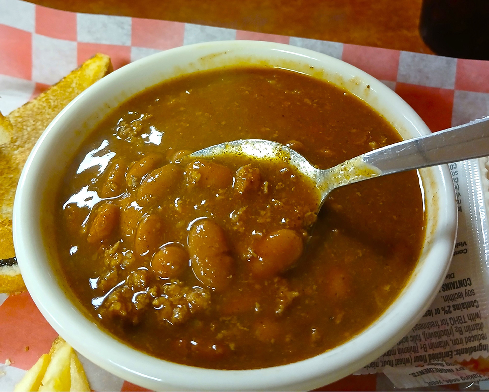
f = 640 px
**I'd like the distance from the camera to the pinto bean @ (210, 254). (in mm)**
About 141 millimeters.

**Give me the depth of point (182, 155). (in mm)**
About 159 millimeters.

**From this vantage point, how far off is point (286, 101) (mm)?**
About 173 millimeters.

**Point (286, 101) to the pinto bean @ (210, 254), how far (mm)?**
About 54 millimeters.

